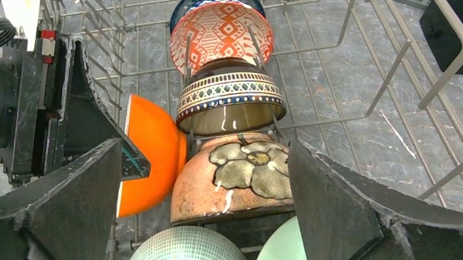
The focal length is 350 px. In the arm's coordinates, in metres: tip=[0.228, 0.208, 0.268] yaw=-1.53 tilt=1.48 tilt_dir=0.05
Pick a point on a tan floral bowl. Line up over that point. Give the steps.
Tan floral bowl: pixel (231, 184)
Where the gripper would land: (225, 222)
Error right in the image: about 0.006 m
Error up in the image: about 0.024 m
Image right, in the arm's axes = (cos(yaw), sin(yaw)) = (cos(-1.53), sin(-1.53)) = (0.041, -0.999)
Image up, in the arm's axes = (-sin(yaw), cos(yaw)) = (0.999, 0.041)
Move = error right * image right + error up * image up = 0.006 * (0.041, -0.999) + 0.024 * (0.999, 0.041) = (0.024, -0.005) m
New position = tip + move = (0.228, 0.208) + (0.024, -0.005) = (0.252, 0.203) m
Distance to move = sqrt(0.024^2 + (-0.005)^2) = 0.025 m
Lined up before moving (within 0.02 m)? 0.025 >= 0.02, so no
